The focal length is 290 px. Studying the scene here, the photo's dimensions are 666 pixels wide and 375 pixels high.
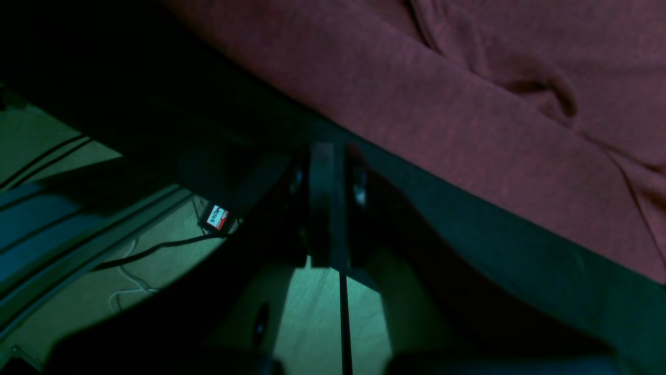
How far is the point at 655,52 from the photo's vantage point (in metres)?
0.157

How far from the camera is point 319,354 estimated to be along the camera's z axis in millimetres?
1116

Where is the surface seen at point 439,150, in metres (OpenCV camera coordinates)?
(0.064, -0.022, 0.173)

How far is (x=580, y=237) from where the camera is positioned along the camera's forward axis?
19.3 cm

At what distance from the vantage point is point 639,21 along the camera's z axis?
0.499 ft

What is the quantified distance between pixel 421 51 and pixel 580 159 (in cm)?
12.2

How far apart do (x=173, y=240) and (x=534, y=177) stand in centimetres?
107.3

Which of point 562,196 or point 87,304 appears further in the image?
point 87,304

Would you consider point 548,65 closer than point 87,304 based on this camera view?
Yes

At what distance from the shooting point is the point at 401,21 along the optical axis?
0.152 metres

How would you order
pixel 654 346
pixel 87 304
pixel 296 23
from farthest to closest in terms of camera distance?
pixel 87 304 → pixel 654 346 → pixel 296 23

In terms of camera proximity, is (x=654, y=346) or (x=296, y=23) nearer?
(x=296, y=23)

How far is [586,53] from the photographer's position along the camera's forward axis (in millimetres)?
157

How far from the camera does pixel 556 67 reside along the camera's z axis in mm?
160

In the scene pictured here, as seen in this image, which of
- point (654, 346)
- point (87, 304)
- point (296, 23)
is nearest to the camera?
point (296, 23)

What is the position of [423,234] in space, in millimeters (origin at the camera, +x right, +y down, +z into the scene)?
(22, 11, 70)

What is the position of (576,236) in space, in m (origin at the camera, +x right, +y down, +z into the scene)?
(0.166, 0.033, 0.193)

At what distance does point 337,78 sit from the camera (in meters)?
0.160

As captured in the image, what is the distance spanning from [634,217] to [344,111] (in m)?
0.209

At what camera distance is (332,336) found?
1.089 m

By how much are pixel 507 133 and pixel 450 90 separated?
0.044 m

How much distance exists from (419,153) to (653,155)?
150 millimetres

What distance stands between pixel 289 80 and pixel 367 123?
0.050 metres
